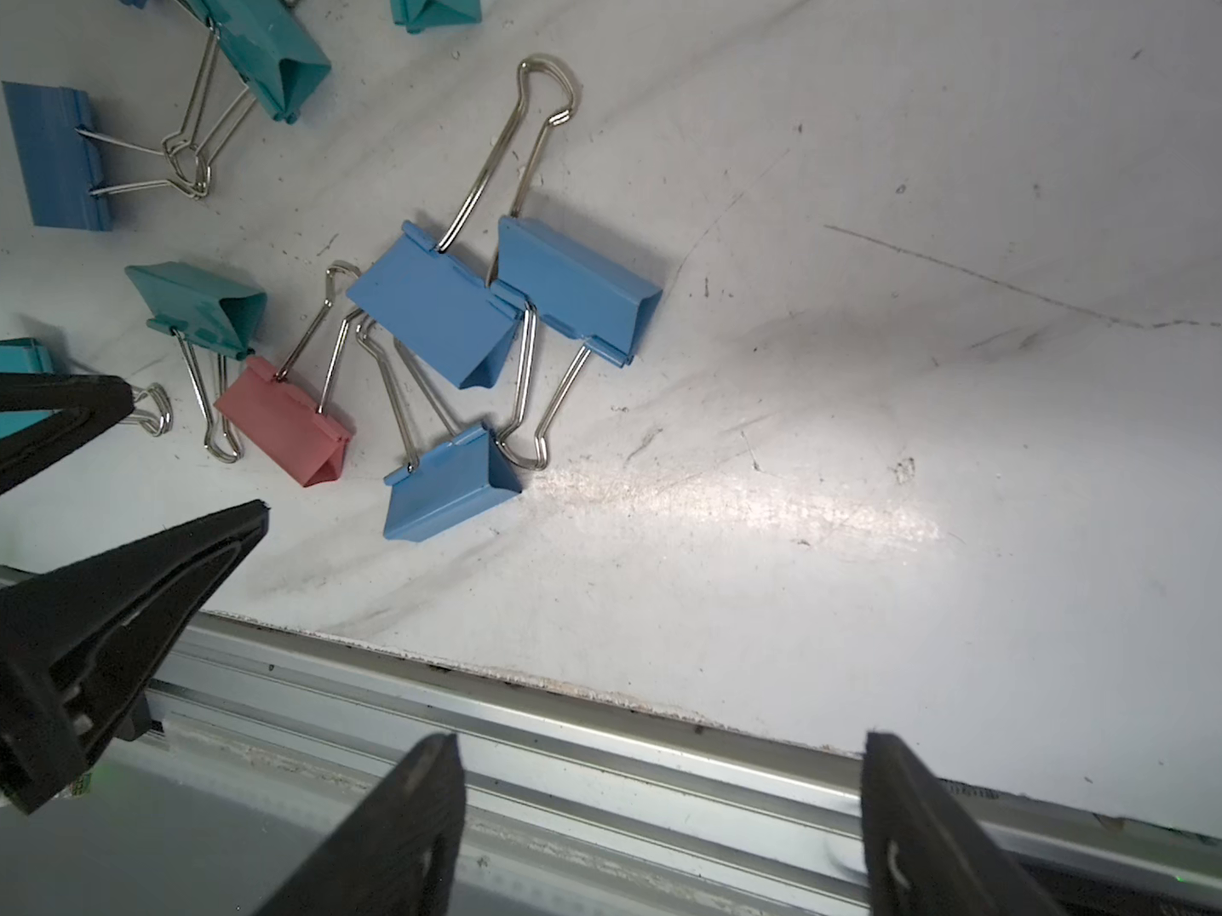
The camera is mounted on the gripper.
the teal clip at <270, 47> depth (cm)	18.3
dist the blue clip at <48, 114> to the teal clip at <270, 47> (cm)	12.3
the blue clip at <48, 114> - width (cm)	3.1
